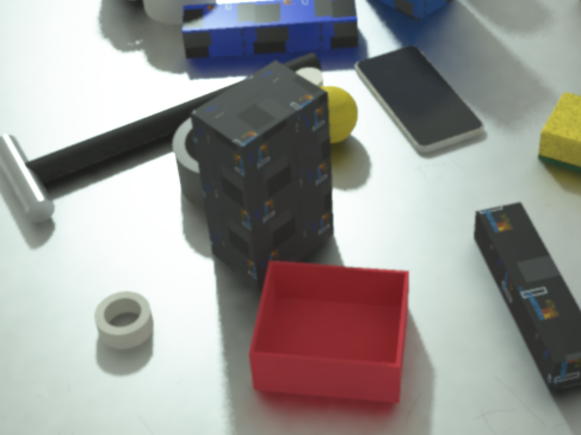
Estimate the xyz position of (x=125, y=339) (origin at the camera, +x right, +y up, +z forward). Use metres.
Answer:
(-0.137, -0.101, 0.932)

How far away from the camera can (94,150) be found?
1091mm

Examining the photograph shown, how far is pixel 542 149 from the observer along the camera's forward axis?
1.062 m

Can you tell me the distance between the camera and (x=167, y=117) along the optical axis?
1.115 metres

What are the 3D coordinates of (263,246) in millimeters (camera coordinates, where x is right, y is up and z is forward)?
(-23, -24, 947)

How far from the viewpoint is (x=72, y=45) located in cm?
125.1

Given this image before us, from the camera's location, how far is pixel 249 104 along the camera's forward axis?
0.895m

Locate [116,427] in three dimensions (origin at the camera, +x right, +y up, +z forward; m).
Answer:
(-0.138, -0.166, 0.886)

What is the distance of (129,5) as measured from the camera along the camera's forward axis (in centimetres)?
130.1

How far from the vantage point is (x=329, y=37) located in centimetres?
120.6

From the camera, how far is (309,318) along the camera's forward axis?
3.109 ft

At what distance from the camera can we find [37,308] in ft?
3.209
